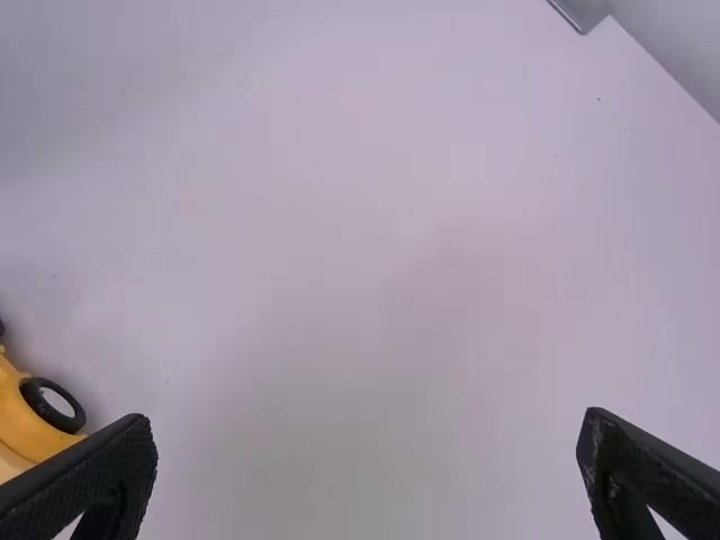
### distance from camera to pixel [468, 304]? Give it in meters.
0.223

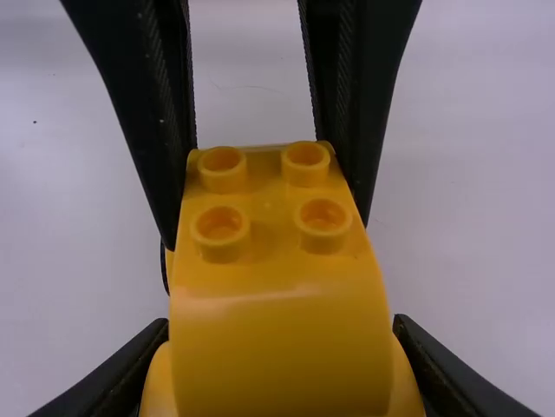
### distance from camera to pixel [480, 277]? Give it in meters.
0.122

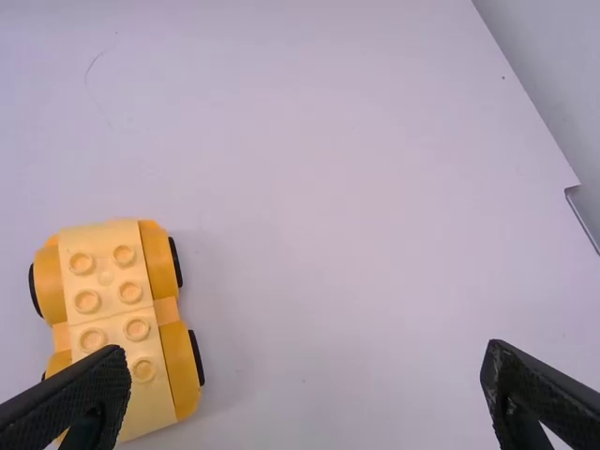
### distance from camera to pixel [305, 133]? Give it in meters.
0.259

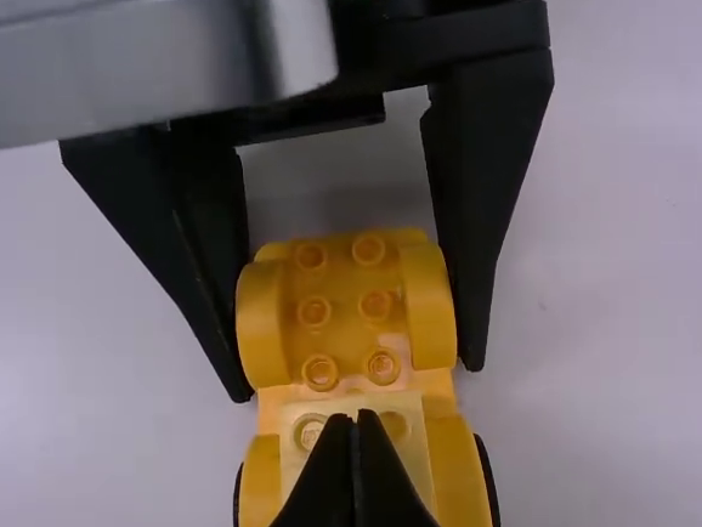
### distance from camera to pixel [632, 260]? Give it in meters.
0.141

